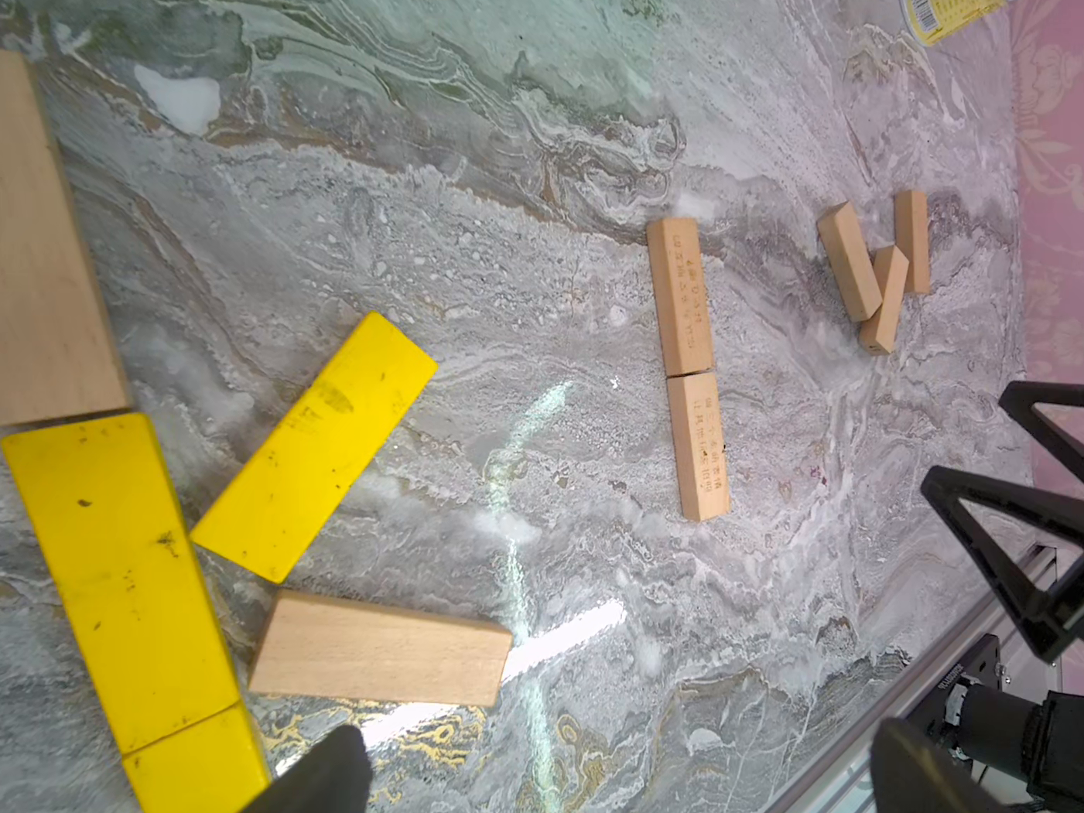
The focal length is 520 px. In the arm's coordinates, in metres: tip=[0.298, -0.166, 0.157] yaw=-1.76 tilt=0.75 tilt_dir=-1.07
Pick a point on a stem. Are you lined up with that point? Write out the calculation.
Stem: pixel (118, 574)
Where the gripper would land if lowered vertically: (413, 578)
Error right in the image ≈ -0.086 m
Error up in the image ≈ 0.016 m
Image right, in the arm's axes = (cos(yaw), sin(yaw)) = (cos(-1.76), sin(-1.76)) = (-0.188, -0.982)
Image up, in the arm's axes = (-sin(yaw), cos(yaw)) = (0.982, -0.188)
Move = error right × image right + error up × image up = -0.086 × (-0.188, -0.982) + 0.016 × (0.982, -0.188) = (0.032, 0.081) m
Target = tip + move = (0.298, -0.166) + (0.032, 0.081) = (0.330, -0.085) m
Length of the move = √(0.032² + 0.081²) = 0.087 m
Lined up (within 0.02 m)? 0.087 ≥ 0.02, so no
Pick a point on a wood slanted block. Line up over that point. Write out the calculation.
Wood slanted block: pixel (384, 650)
Where the gripper would land if lowered vertically: (413, 578)
Error right in the image ≈ -0.014 m
Error up in the image ≈ -0.020 m
Image right, in the arm's axes = (cos(yaw), sin(yaw)) = (cos(-1.76), sin(-1.76)) = (-0.188, -0.982)
Image up, in the arm's axes = (-sin(yaw), cos(yaw)) = (0.982, -0.188)
Move = error right × image right + error up × image up = -0.014 × (-0.188, -0.982) + (-0.020) × (0.982, -0.188) = (-0.017, 0.018) m
Target = tip + move = (0.298, -0.166) + (-0.017, 0.018) = (0.281, -0.148) m
Length of the move = √((-0.017)² + 0.018²) = 0.025 m
Lined up before moving (within 0.02 m)? 0.025 ≥ 0.02, so no
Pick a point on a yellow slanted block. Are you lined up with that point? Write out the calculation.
Yellow slanted block: pixel (315, 449)
Where the gripper would land if lowered vertically: (413, 578)
Error right in the image ≈ -0.036 m
Error up in the image ≈ 0.049 m
Image right, in the arm's axes = (cos(yaw), sin(yaw)) = (cos(-1.76), sin(-1.76)) = (-0.188, -0.982)
Image up, in the arm's axes = (-sin(yaw), cos(yaw)) = (0.982, -0.188)
Move = error right × image right + error up × image up = -0.036 × (-0.188, -0.982) + 0.049 × (0.982, -0.188) = (0.055, 0.026) m
Target = tip + move = (0.298, -0.166) + (0.055, 0.026) = (0.353, -0.140) m
Length of the move = √(0.055² + 0.026²) = 0.061 m
Lined up (within 0.02 m)? 0.061 ≥ 0.02, so no
